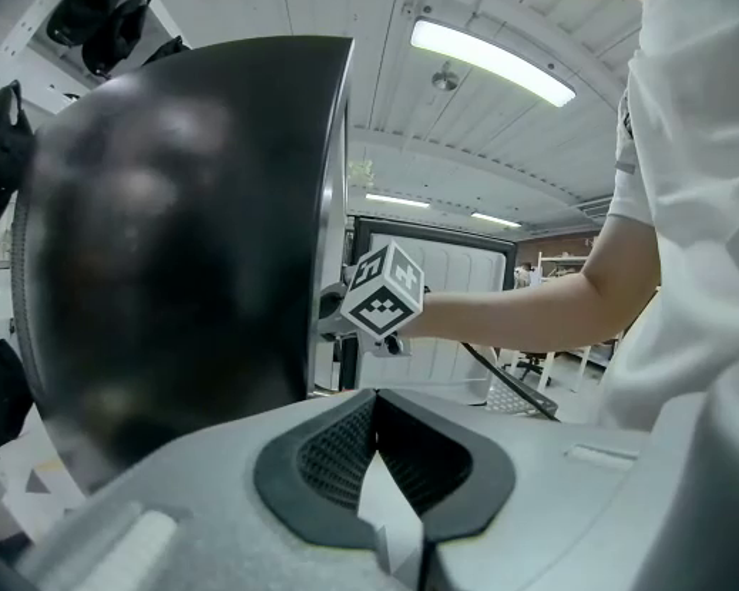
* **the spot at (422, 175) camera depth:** 3.411m
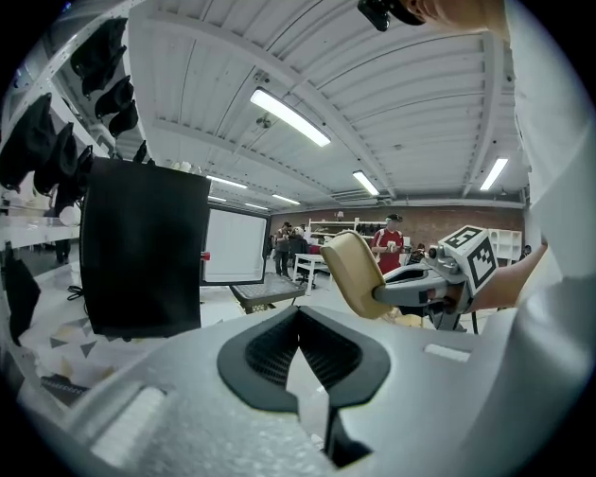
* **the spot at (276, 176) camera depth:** 4.066m
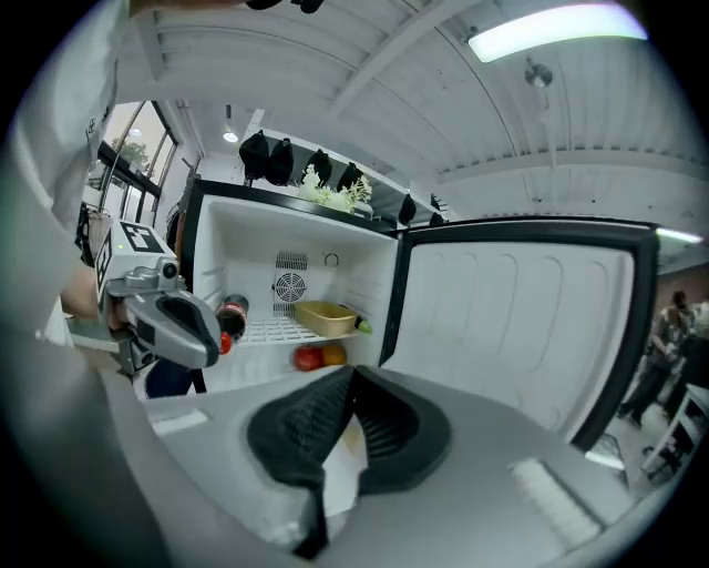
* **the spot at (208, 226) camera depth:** 0.203m
